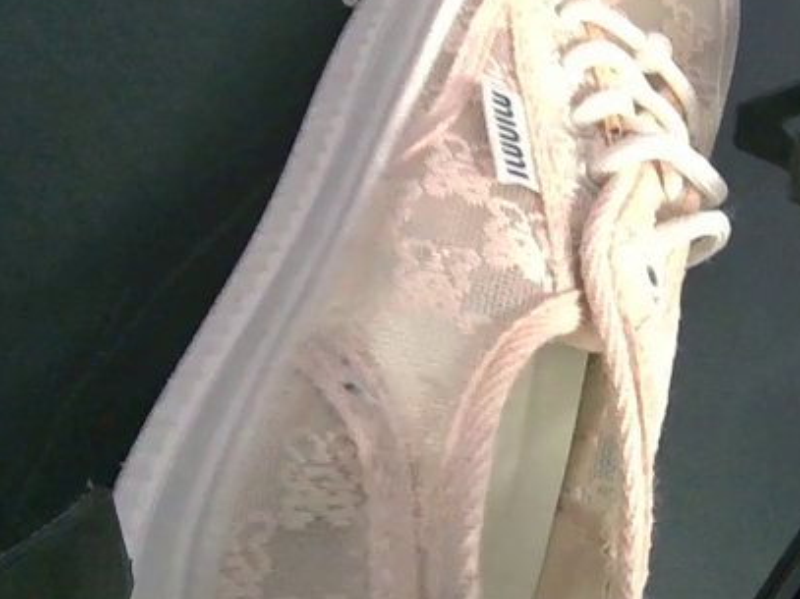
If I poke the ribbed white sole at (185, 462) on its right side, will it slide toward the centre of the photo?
No
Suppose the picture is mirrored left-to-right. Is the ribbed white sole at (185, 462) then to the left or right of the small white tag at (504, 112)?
Right
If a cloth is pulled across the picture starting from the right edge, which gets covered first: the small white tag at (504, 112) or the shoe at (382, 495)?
The small white tag
